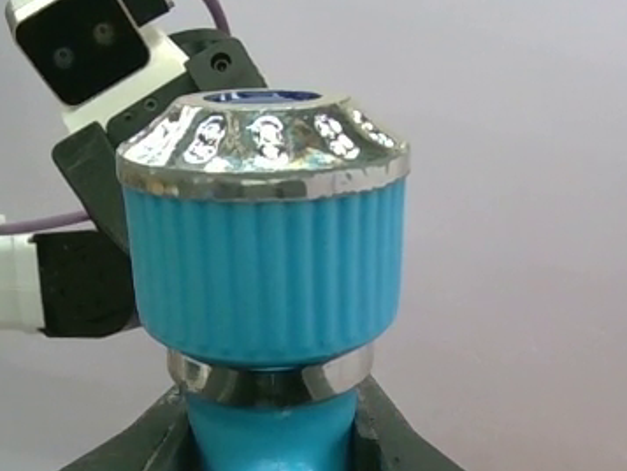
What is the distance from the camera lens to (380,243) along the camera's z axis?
0.310ft

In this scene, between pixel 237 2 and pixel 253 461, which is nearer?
pixel 253 461

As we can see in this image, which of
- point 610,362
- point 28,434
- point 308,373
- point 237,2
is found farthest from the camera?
point 610,362

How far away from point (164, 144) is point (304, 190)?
0.02m

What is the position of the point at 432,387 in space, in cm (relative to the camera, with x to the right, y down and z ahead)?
(12.6, 16.2, 79.1)

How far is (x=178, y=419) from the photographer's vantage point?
0.368ft

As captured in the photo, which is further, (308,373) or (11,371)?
(11,371)

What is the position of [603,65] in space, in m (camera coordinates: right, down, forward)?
(0.279, -0.162, 0.740)

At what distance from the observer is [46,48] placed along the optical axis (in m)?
0.29

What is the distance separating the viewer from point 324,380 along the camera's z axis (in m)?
0.10

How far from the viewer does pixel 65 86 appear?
29.6 centimetres

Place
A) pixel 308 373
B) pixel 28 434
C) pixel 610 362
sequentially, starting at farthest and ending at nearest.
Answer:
pixel 610 362, pixel 28 434, pixel 308 373

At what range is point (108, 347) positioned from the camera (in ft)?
2.44

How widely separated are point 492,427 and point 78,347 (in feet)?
1.46

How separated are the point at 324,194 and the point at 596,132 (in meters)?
0.73

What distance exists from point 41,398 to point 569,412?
55.9 cm

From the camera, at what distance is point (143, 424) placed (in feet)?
0.36

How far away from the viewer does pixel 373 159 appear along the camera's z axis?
0.299 ft

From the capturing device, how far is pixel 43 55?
28.9 centimetres

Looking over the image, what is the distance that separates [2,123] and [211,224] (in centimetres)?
67.5

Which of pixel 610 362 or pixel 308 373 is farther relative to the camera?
pixel 610 362

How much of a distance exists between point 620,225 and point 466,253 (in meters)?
0.16

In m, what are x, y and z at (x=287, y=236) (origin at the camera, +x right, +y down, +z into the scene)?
(-0.003, 0.000, 0.087)
